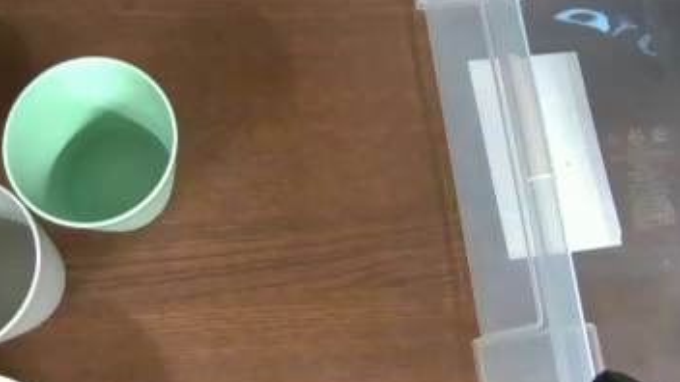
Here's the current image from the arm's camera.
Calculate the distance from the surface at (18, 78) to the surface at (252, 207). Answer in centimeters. 15.8cm
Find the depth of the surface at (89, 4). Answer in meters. 0.372m
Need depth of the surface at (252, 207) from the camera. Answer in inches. 14.2in
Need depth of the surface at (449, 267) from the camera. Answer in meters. 0.370m
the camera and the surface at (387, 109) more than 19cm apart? Yes
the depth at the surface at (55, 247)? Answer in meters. 0.313m
